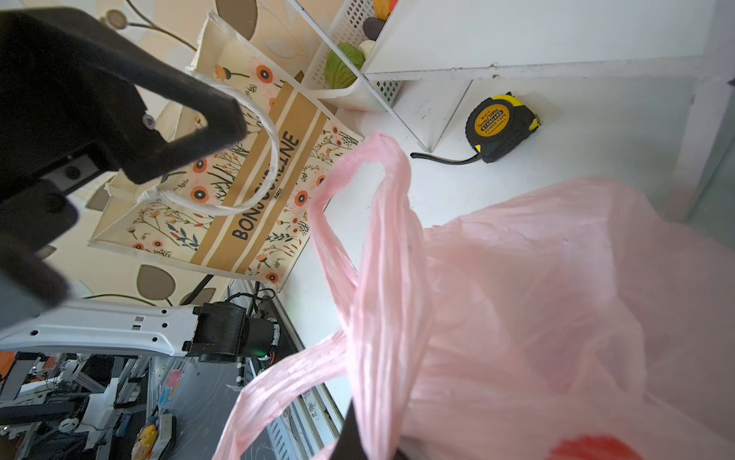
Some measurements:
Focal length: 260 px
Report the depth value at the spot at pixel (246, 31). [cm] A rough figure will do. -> about 59 cm
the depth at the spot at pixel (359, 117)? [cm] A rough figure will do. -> about 59 cm
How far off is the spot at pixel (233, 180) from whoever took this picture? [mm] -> about 473 mm
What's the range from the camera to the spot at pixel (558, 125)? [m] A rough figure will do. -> about 0.29 m
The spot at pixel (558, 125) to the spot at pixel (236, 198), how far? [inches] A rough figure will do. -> about 20 in
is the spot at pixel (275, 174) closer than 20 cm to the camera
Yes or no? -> no
